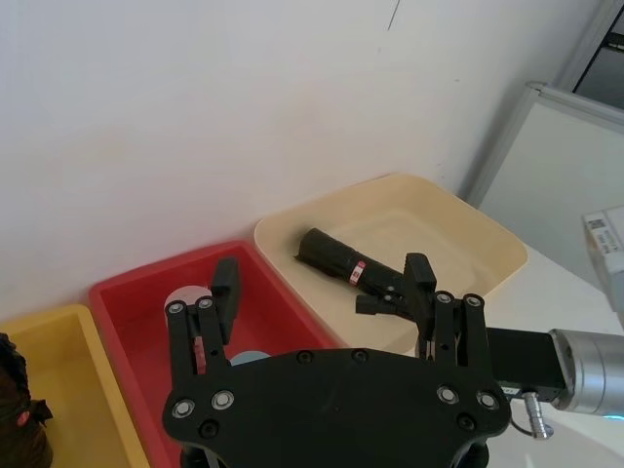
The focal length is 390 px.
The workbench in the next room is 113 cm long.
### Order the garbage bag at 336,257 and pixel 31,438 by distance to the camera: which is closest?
Pixel 31,438.

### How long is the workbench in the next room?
The workbench in the next room is 113 cm long.

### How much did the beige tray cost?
can't tell from the photo

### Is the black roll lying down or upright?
lying down

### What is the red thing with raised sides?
an open plastic bin

